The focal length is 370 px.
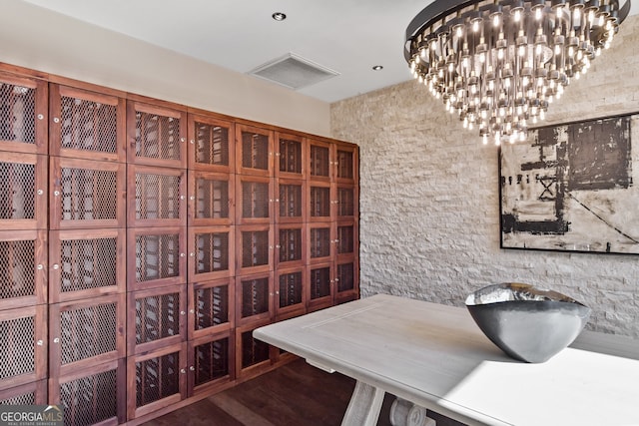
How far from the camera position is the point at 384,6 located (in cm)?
240

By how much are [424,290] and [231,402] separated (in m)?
2.01

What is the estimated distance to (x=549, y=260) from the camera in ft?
9.52

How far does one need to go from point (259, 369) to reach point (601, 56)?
359 centimetres

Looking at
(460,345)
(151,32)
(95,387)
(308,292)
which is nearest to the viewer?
(460,345)

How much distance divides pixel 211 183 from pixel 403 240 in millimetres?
2016

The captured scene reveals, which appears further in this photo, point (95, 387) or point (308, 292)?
point (308, 292)

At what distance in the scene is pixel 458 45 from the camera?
1771 mm

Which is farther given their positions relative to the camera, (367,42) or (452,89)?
(367,42)

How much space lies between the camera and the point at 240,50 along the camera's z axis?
9.91 ft

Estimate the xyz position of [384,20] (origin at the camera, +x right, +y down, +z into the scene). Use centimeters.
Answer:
(46, -135, 258)

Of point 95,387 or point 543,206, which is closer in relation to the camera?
point 95,387

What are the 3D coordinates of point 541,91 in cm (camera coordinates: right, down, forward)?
(109, -60, 181)

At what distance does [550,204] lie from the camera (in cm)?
287

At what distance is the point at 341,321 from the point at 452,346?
63 centimetres

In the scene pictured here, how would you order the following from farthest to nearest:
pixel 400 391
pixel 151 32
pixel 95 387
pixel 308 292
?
pixel 308 292 > pixel 151 32 > pixel 95 387 > pixel 400 391

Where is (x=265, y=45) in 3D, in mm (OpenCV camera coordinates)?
(-431, -1329, 2924)

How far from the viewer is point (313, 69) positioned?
10.9 ft

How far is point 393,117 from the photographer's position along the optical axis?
152 inches

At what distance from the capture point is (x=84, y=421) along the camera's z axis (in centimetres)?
222

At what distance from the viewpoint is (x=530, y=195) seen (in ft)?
9.75

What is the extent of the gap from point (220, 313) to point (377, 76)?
263cm

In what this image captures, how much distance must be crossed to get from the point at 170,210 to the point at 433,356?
1964mm
